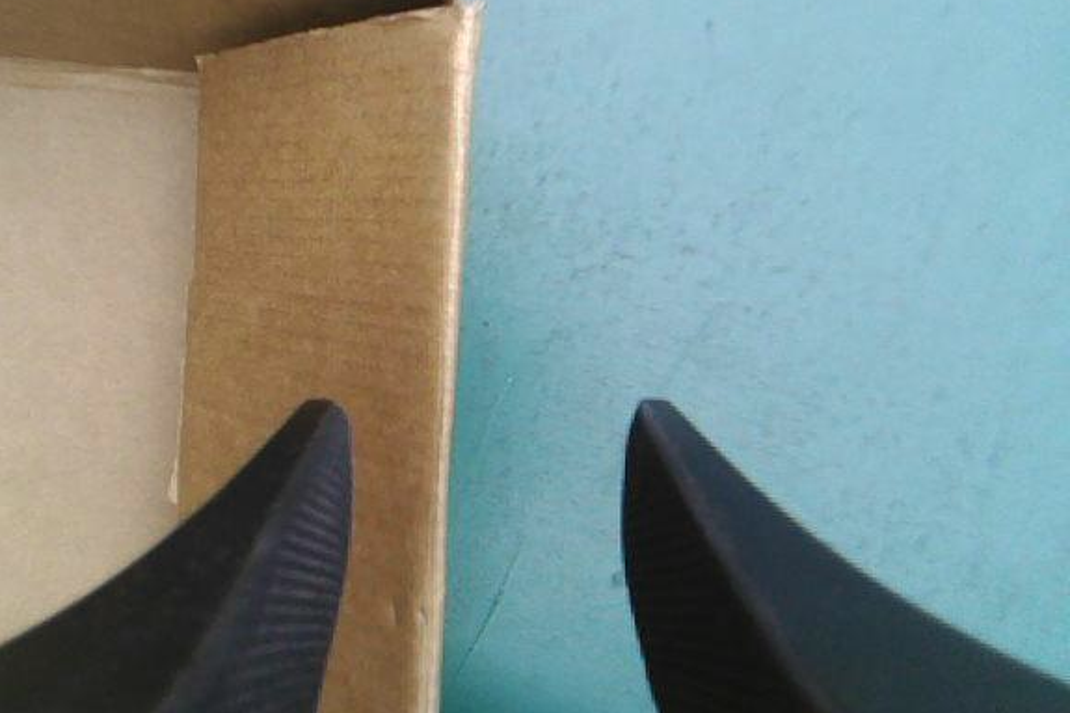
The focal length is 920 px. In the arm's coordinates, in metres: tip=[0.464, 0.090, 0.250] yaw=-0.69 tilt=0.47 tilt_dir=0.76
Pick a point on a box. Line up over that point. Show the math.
Box: at (142, 110)
Where the gripper would land: (459, 420)
Gap right in the image ≈ -0.092 m
Gap up in the image ≈ 0.081 m
Image right, in the arm's axes = (cos(yaw), sin(yaw)) = (cos(-0.69), sin(-0.69)) = (0.771, -0.637)
Image up, in the arm's axes = (-sin(yaw), cos(yaw)) = (0.637, 0.771)
Move = gap right × image right + gap up × image up = -0.092 × (0.771, -0.637) + 0.081 × (0.637, 0.771) = (-0.019, 0.121) m
Target = tip + move = (0.464, 0.090) + (-0.019, 0.121) = (0.445, 0.211) m
Distance to move = √((-0.019)² + 0.121²) = 0.122 m
Lined up already (within 0.02 m)? 0.122 ≥ 0.02, so no
